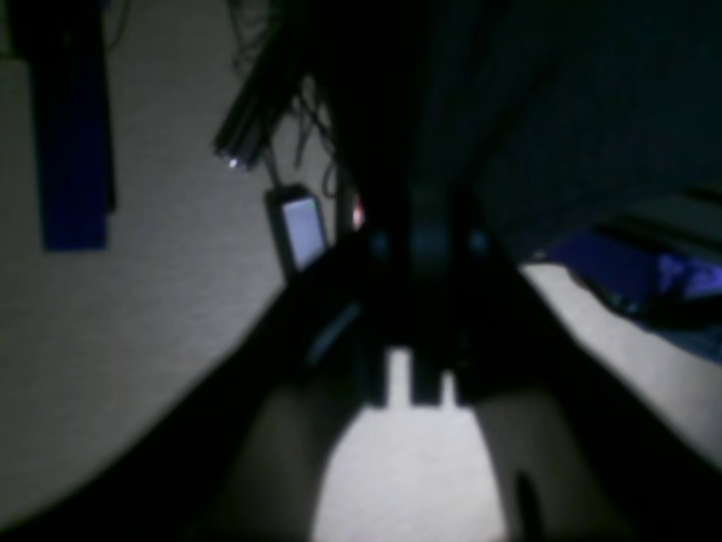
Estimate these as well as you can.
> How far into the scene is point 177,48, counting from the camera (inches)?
32.6
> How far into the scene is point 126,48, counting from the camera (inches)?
31.8
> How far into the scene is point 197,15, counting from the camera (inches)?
32.4
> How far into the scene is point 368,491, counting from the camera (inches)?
48.7
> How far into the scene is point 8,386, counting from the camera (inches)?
35.2
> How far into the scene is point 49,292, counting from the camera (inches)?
34.4
